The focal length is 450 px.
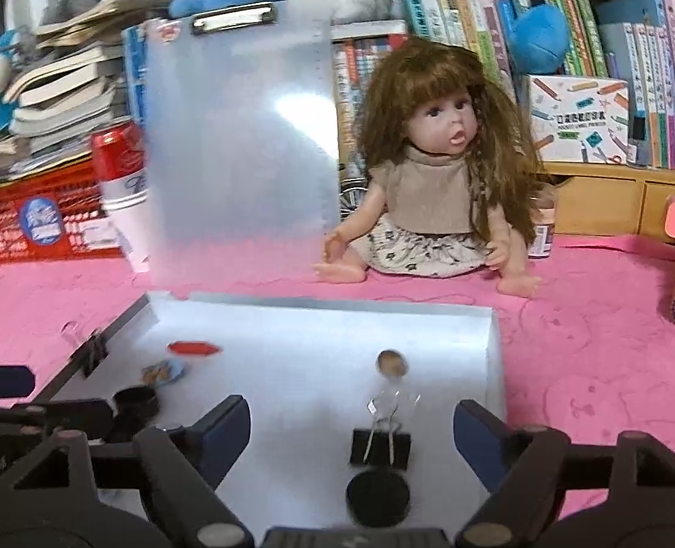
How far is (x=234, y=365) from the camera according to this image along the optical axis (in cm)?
33.9

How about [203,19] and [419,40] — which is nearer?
[419,40]

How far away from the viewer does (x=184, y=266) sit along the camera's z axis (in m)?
0.50

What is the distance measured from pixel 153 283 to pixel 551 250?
1.479 feet

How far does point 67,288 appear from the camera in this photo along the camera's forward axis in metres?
0.52

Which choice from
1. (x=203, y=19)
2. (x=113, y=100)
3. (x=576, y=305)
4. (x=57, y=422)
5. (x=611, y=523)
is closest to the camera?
(x=611, y=523)

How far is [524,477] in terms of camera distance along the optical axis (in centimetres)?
6.9

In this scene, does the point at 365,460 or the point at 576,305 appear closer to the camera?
the point at 365,460

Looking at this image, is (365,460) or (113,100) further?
(113,100)

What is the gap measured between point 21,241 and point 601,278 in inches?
32.68

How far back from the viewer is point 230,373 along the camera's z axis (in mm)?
330

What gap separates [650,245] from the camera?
1.426ft

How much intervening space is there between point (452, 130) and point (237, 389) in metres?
0.28

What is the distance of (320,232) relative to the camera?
0.48 meters

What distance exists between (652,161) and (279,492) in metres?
0.52

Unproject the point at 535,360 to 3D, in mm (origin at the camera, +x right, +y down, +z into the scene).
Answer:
(148, 64, 315)

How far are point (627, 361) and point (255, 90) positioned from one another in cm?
45.6

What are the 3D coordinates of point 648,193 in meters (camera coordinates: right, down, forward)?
(0.355, -0.097, 0.432)

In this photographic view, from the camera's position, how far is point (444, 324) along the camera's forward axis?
0.33 m

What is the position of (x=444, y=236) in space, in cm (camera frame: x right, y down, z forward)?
(10.7, -3.8, 44.6)

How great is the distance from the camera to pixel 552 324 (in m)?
0.35

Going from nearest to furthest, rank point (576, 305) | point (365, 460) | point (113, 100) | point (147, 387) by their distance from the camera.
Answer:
1. point (365, 460)
2. point (147, 387)
3. point (576, 305)
4. point (113, 100)

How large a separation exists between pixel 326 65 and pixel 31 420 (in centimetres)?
44.7
